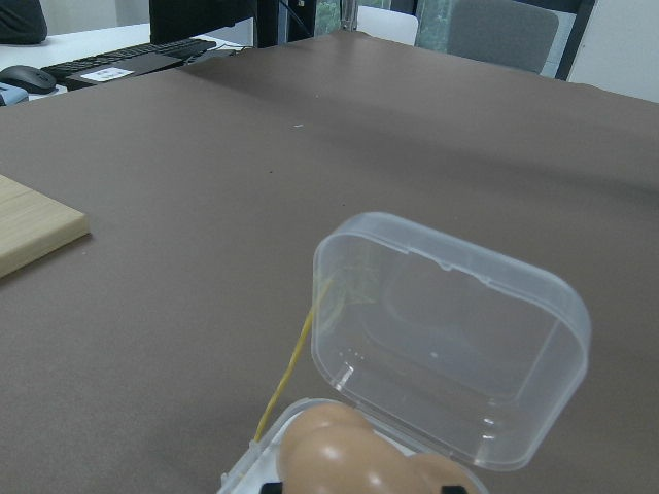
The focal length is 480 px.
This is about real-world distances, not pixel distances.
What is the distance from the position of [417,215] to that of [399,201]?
0.096ft

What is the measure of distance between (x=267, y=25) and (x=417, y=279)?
96.3 centimetres

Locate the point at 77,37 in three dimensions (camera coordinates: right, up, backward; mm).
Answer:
(-668, 563, -1263)

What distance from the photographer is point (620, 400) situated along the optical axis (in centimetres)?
29.7

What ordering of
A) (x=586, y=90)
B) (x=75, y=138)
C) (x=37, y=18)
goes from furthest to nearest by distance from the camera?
(x=37, y=18), (x=586, y=90), (x=75, y=138)

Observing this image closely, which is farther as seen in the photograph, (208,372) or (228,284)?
(228,284)

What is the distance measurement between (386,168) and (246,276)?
0.255 metres

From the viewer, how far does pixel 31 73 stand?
906mm

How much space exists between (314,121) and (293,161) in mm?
133

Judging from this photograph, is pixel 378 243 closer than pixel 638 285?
Yes

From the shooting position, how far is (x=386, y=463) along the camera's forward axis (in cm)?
16.1

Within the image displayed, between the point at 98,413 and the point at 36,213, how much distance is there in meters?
0.194

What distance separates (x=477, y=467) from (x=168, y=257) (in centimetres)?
25.8

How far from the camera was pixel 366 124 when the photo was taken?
0.663m

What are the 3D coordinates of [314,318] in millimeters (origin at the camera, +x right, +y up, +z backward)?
(-7, -30, -209)

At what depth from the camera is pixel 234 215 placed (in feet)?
1.411

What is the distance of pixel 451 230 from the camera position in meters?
0.450

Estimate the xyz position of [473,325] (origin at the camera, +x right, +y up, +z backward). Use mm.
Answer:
(55, -29, -183)

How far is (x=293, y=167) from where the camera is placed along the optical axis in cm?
52.6

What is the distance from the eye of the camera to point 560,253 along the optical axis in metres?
0.434

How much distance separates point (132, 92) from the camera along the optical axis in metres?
0.669

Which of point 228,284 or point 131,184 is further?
point 131,184

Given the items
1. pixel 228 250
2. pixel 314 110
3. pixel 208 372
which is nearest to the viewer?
pixel 208 372
